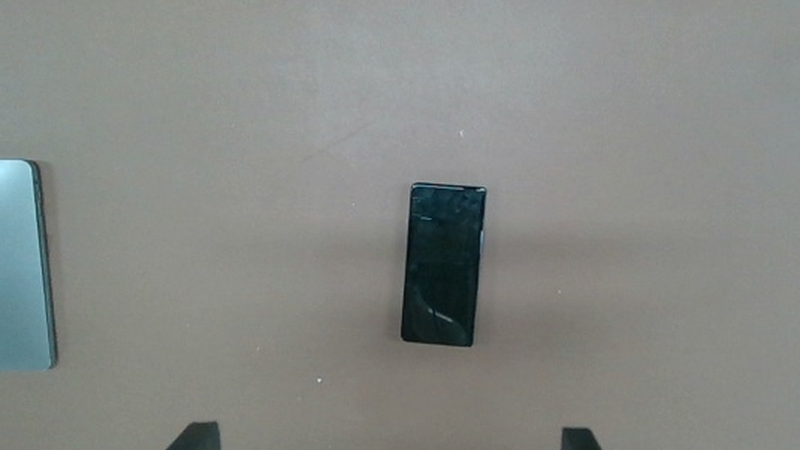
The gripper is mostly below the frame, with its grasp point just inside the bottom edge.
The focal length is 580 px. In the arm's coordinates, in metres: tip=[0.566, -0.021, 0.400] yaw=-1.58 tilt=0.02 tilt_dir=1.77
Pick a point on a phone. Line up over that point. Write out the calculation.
Phone: at (446, 220)
Going straight down, the gripper lands at: (427, 242)
Error right in the image ≈ 0.019 m
Error up in the image ≈ 0.021 m
Image right, in the arm's axes = (cos(yaw), sin(yaw)) = (cos(-1.58), sin(-1.58)) = (-0.009, -1.000)
Image up, in the arm's axes = (-sin(yaw), cos(yaw)) = (1.000, -0.009)
Move = error right × image right + error up × image up = 0.019 × (-0.009, -1.000) + 0.021 × (1.000, -0.009) = (0.021, -0.019) m
Goal = tip + move = (0.566, -0.021) + (0.021, -0.019) = (0.587, -0.040) m
Length of the move = √(0.021² + (-0.019)²) = 0.028 m
Lined up before moving (within 0.02 m)? 0.028 ≥ 0.02, so no
